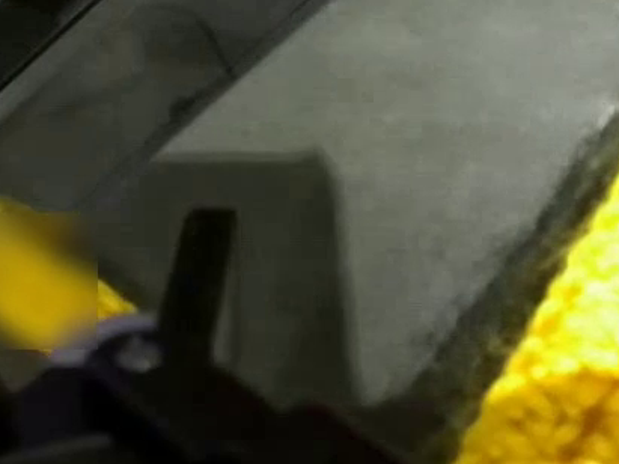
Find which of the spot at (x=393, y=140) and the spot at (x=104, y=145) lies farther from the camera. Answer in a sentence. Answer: Out of the spot at (x=393, y=140) and the spot at (x=104, y=145), the one further from the camera is the spot at (x=104, y=145).
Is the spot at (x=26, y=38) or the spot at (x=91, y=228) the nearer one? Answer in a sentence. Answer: In the comparison between the spot at (x=26, y=38) and the spot at (x=91, y=228), the closer to the camera is the spot at (x=91, y=228).
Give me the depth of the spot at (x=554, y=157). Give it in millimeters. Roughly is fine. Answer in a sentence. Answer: In this image, the depth of the spot at (x=554, y=157) is roughly 185 millimetres.
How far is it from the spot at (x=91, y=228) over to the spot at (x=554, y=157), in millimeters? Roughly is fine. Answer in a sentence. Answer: In the real scene, the spot at (x=91, y=228) and the spot at (x=554, y=157) are separated by 78 millimetres, point to point.
